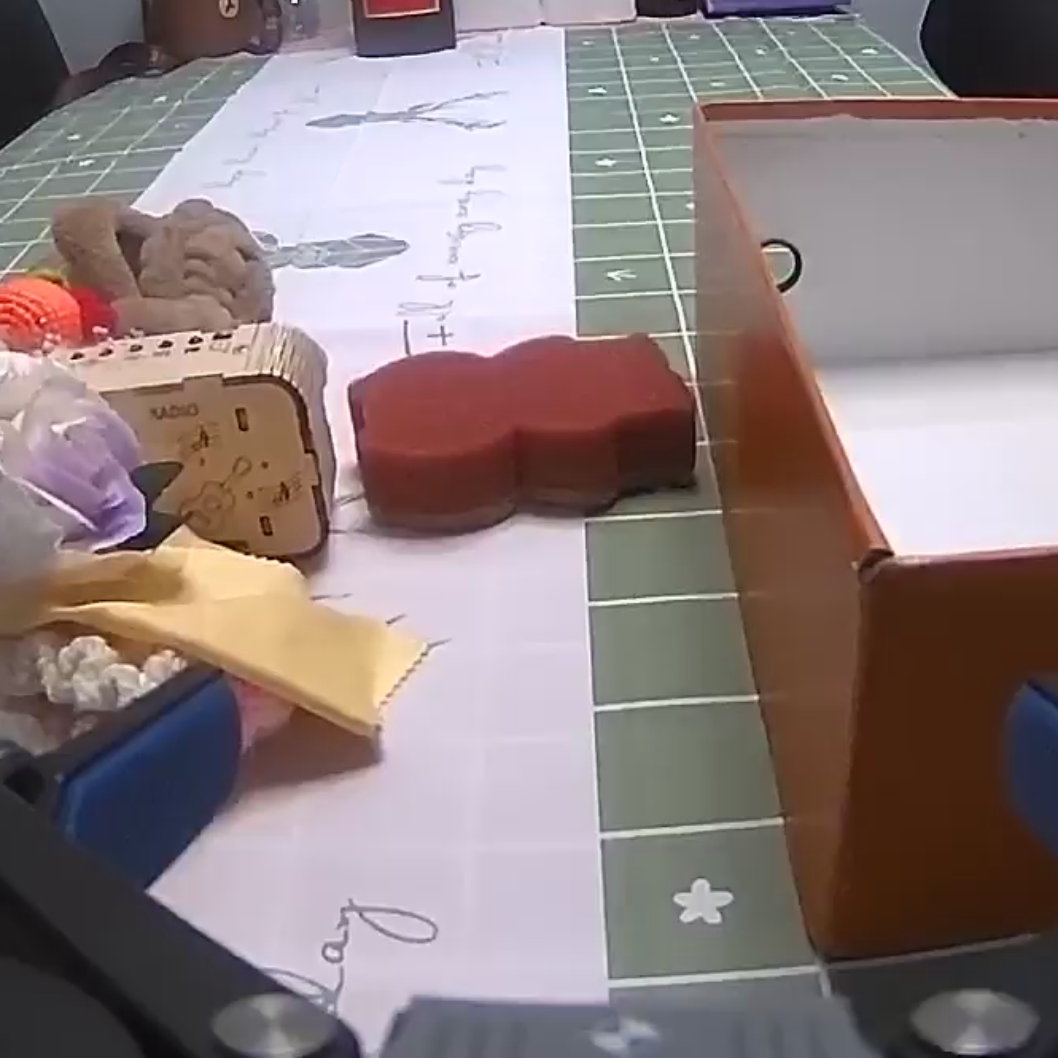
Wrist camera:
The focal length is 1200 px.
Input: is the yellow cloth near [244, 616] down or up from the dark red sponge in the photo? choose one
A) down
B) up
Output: A
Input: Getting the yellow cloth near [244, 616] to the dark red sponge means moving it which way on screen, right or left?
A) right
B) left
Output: A
